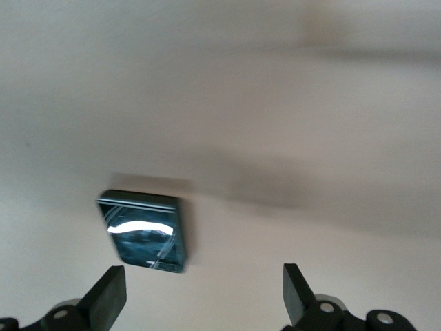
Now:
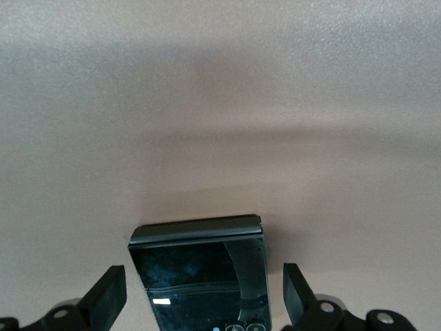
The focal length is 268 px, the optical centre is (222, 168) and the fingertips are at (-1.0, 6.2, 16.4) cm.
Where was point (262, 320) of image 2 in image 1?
[178, 263]
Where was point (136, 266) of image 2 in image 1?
[100, 214]
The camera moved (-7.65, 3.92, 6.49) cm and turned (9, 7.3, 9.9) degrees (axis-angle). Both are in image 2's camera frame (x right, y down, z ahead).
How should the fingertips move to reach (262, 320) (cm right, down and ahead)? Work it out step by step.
Same point in image 1: (178, 263)
Lens distortion: small
Corrected for the turn = (178, 263) rotated by (-9, -7.3, -9.9) degrees = (160, 327)
Disparity in x = 160 - 262 = -102 px
Pixels from centre = 160 - 222 = -62 px
Depth = (focal length · move right - pixels from centre · move ahead) / disparity = (268 · (-7.65) - (-62) · 6.49) / (-102) = (-2050.2 - (-402.38)) / (-102) = -1647.82 / (-102) = 16.2 cm
Right of the camera = (x - centre x) · depth / focal length = (262 - 222) · 16.2 / 268 = 2.4 cm
Down from the camera = (y - centre y) · depth / focal length = (320 - 168) · 16.2 / 268 = 9.2 cm
Offset = (right, down, depth) - fingertips = (2.4, 9.2, 16.2) - (-1.0, 6.2, 16.4) = (3.4, 3.0, -0.2) cm
Between the fingers? no
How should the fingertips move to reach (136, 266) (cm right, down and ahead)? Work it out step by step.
Same point in image 1: (100, 214)
Lens distortion: small
Corrected for the turn = (100, 214) rotated by (-9, -7.3, -9.9) degrees = (64, 290)
Disparity in x = 64 - 136 = -72 px
Pixels from centre = 64 - 222 = -158 px
Depth = (focal length · move right - pixels from centre · move ahead) / disparity = (268 · (-7.65) - (-158) · 6.49) / (-72) = (-2050.2 - (-1025.42)) / (-72) = -1024.78 / (-72) = 14.2 cm
Right of the camera = (x - centre x) · depth / focal length = (136 - 222) · 14.2 / 268 = -4.6 cm
Down from the camera = (y - centre y) · depth / focal length = (266 - 168) · 14.2 / 268 = 5.2 cm
Offset = (right, down, depth) - fingertips = (-4.6, 5.2, 14.2) - (-1.0, 6.2, 16.4) = (-3.6, -1.0, -2.2) cm
Between the fingers? maybe
